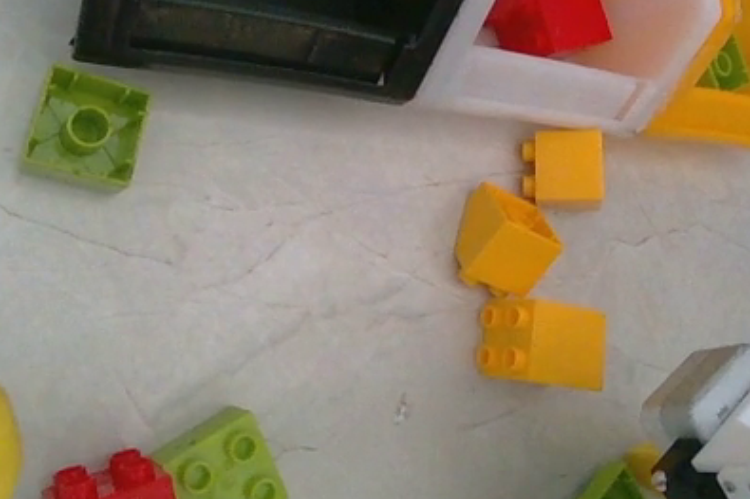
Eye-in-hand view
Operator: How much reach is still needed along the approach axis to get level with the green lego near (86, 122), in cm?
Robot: 14.4 centimeters
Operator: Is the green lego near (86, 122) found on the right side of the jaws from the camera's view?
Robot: No
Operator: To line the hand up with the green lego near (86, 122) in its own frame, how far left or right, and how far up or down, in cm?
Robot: Left: 9.3 centimeters; down: 2.5 centimeters
